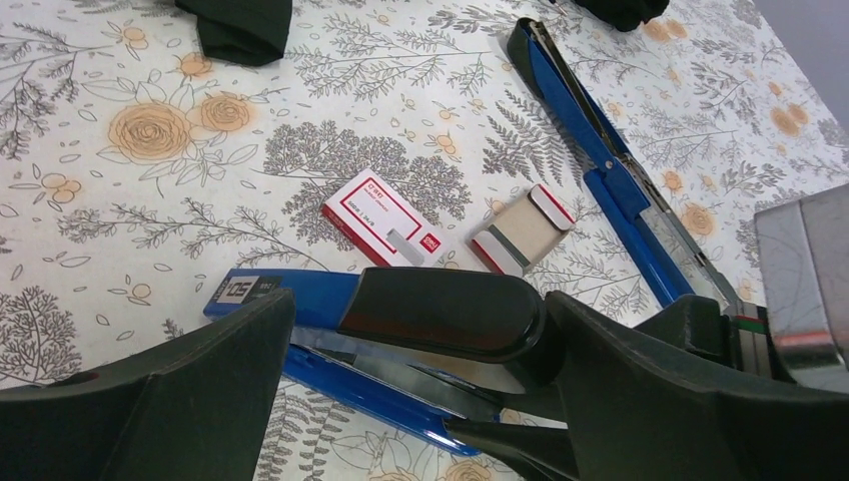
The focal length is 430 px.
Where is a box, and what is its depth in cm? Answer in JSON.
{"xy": [366, 209], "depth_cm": 24.5}
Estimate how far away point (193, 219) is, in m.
0.223
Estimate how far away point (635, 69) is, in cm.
42.2
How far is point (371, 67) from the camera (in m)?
0.308
